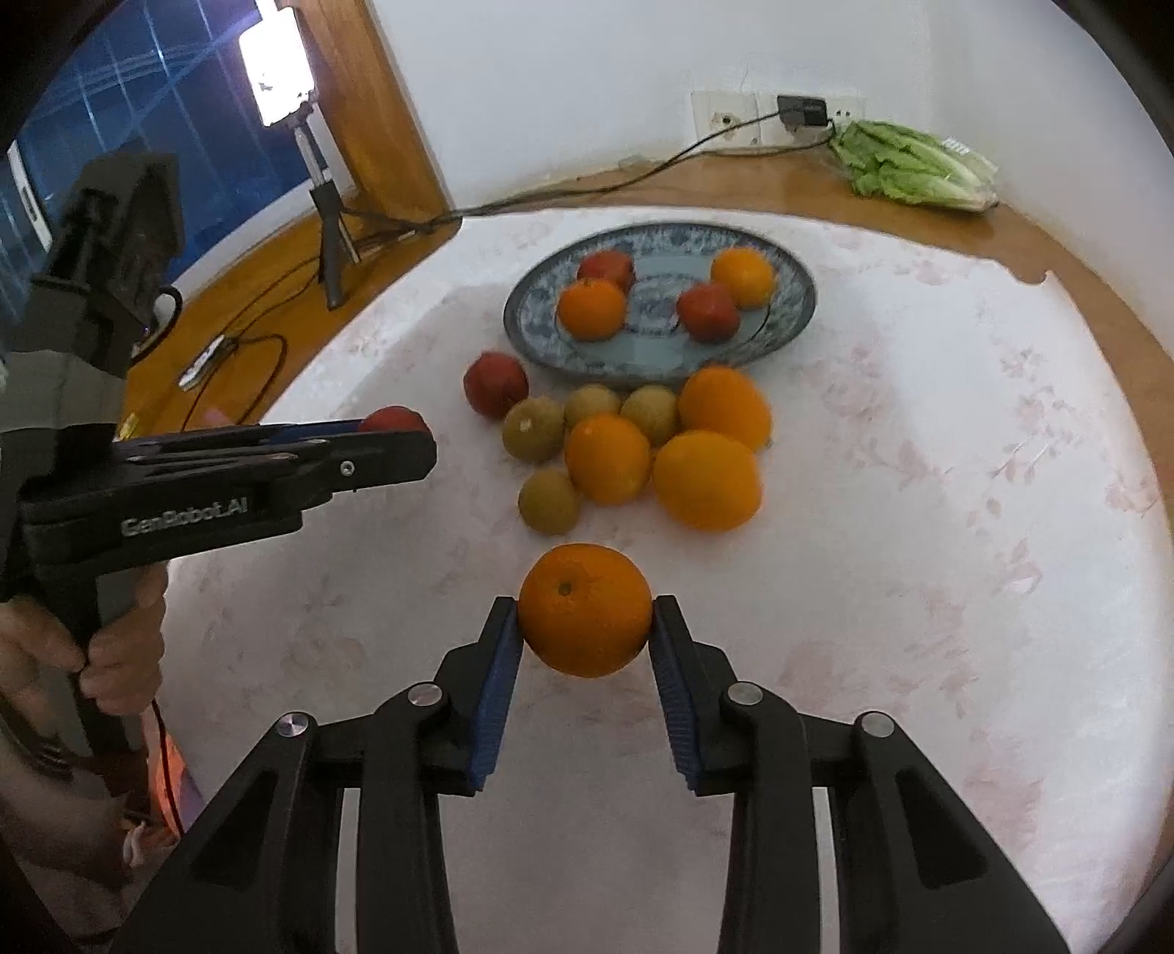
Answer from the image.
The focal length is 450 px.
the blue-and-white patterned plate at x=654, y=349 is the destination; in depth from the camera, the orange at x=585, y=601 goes farther
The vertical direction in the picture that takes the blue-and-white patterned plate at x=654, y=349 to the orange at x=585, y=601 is down.
